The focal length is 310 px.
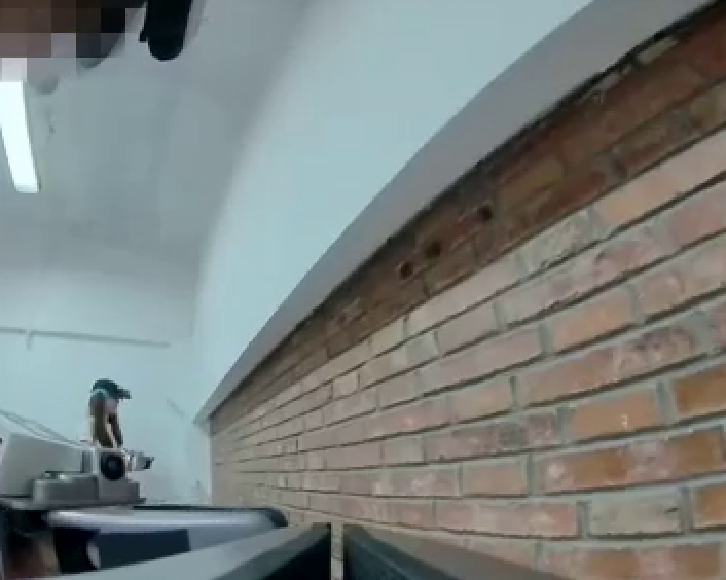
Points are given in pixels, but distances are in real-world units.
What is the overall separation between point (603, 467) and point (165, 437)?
2.823 meters

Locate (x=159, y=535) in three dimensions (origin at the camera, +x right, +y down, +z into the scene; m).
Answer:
(-0.072, 0.082, 0.072)

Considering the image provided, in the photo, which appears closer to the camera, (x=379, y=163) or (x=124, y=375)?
(x=379, y=163)

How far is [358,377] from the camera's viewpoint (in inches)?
28.62

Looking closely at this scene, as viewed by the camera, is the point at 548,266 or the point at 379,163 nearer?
the point at 548,266

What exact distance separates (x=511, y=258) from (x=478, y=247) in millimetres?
70

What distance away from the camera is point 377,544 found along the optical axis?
0.254ft

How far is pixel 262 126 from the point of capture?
162.0 cm

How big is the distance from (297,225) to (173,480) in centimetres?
236.8

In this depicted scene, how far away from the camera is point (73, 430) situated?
1699 mm

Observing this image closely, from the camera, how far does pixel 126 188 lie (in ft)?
7.845

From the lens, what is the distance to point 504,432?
40.3 cm

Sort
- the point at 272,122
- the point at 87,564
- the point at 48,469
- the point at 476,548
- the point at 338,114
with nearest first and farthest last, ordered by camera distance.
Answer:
the point at 87,564, the point at 48,469, the point at 476,548, the point at 338,114, the point at 272,122

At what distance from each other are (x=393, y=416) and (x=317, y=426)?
1.096ft

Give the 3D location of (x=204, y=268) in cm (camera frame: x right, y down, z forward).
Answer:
(-137.9, -23.9, 259.0)

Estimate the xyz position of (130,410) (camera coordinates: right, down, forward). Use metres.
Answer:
(-1.958, 0.914, 2.055)

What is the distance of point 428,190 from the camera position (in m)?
0.570

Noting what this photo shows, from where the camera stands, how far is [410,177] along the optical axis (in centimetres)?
53.6

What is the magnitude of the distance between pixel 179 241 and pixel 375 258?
3.008m

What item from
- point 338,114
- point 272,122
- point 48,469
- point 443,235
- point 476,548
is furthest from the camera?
point 272,122

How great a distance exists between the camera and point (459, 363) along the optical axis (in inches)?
19.99

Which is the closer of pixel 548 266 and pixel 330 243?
pixel 548 266

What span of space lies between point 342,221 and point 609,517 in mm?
647
